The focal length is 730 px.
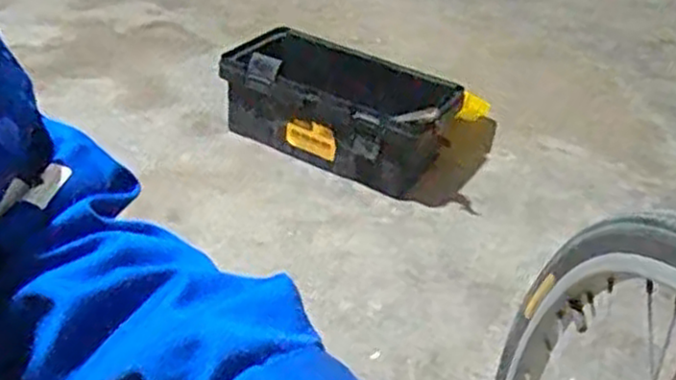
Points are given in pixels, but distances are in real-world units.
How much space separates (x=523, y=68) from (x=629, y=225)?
1570 mm

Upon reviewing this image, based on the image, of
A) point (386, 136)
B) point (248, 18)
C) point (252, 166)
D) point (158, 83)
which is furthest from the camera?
point (248, 18)

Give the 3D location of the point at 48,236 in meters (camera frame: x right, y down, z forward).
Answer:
(-0.126, 0.020, 0.318)

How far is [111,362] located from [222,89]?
1381mm

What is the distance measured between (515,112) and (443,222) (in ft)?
1.688

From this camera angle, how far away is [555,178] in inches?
57.94

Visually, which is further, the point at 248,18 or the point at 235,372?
the point at 248,18

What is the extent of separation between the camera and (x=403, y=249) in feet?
4.118

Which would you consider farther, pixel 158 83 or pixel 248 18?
pixel 248 18

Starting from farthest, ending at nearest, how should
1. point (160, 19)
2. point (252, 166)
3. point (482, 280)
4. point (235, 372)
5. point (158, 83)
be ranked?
point (160, 19) → point (158, 83) → point (252, 166) → point (482, 280) → point (235, 372)

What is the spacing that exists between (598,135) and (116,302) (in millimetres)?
1550

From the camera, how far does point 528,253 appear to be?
4.132ft

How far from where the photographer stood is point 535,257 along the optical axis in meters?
1.247

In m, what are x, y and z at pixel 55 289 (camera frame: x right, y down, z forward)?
(-0.111, 0.039, 0.286)

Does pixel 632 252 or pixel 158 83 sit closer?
pixel 632 252

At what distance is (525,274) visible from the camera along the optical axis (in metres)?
1.208

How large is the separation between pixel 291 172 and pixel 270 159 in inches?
2.07

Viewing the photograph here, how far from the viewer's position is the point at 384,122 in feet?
4.263

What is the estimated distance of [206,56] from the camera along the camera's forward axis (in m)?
1.753

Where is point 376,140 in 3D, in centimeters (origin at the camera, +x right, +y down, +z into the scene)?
(7.1, -9.0, 132.0)

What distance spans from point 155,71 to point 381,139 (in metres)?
0.712

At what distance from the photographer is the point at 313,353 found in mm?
256

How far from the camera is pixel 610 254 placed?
0.448 m
